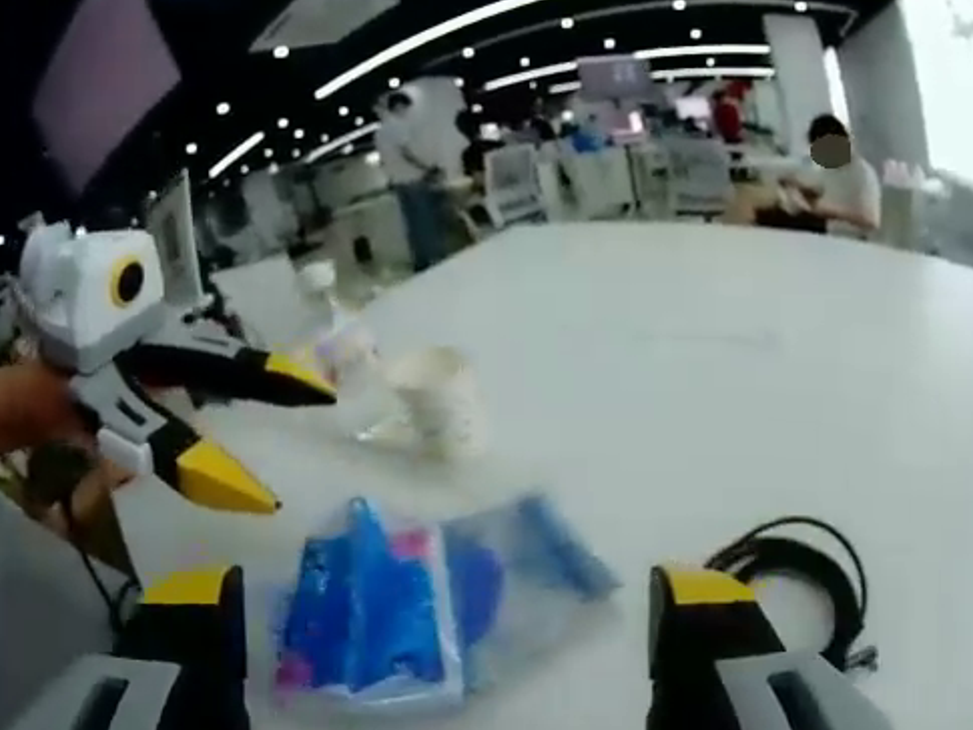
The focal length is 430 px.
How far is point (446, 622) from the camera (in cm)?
21.0
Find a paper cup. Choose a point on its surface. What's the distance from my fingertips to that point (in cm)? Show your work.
Where the fingertips would meet: at (476, 561), depth ~ 12.8 cm
Paper cup: at (436, 386), depth ~ 32.3 cm
Forward = object depth - fingertip depth = 32.3 - 12.8 = 19.5 cm
Right of the fingertips ~ -1.5 cm
Down from the fingertips ~ -5.7 cm
Distance = sqrt(forward**2 + right**2 + down**2) = sqrt(19.5**2 + (-1.5)**2 + (-5.7)**2) = 20.4 cm
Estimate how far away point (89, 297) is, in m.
0.158
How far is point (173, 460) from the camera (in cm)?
16.6
